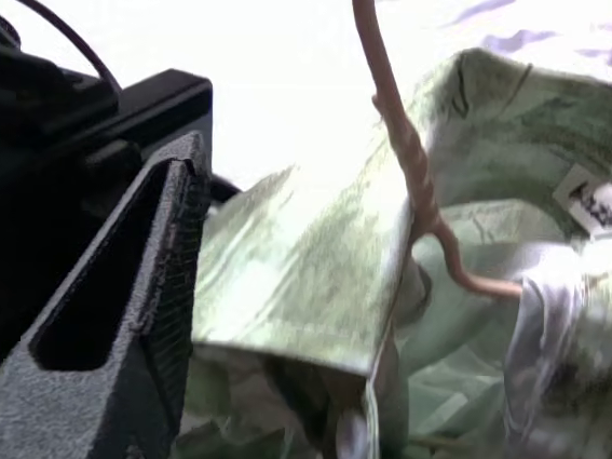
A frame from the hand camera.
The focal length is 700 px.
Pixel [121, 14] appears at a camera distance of 70.6cm.
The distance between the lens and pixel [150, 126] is 20.9cm.
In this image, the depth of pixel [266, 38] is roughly 69.1cm.
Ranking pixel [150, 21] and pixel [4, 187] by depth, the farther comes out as pixel [150, 21].
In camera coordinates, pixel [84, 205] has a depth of 18.9cm.
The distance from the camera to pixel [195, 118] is 22.7cm.
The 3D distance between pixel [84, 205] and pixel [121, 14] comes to 57.3cm.
